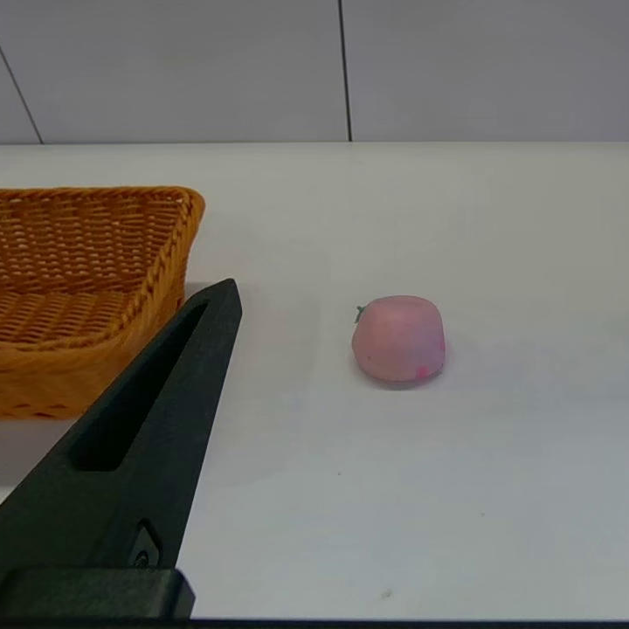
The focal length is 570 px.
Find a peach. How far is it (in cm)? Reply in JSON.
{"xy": [397, 339], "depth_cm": 38.1}
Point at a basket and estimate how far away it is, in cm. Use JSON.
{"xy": [7, 297], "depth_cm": 47.9}
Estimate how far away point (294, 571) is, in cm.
29.8
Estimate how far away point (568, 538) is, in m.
0.308
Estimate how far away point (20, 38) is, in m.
0.613
